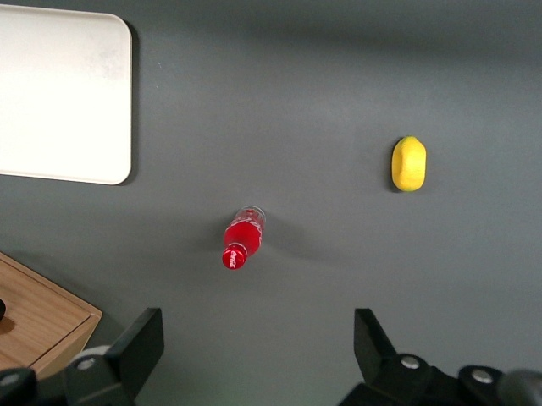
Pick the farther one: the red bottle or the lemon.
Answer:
the lemon
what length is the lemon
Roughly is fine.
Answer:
9 cm
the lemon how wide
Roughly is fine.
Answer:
5 cm
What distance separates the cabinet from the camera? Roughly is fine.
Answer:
52 cm
